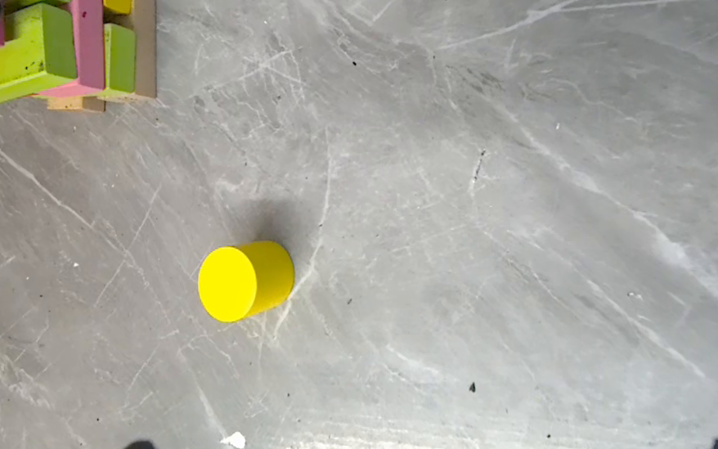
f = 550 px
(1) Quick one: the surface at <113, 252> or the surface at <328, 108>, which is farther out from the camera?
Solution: The surface at <113, 252>
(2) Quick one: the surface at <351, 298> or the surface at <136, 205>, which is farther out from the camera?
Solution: The surface at <136, 205>
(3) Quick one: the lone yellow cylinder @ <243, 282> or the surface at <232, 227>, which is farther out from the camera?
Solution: The surface at <232, 227>
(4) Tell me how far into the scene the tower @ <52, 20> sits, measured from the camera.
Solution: About 0.253m
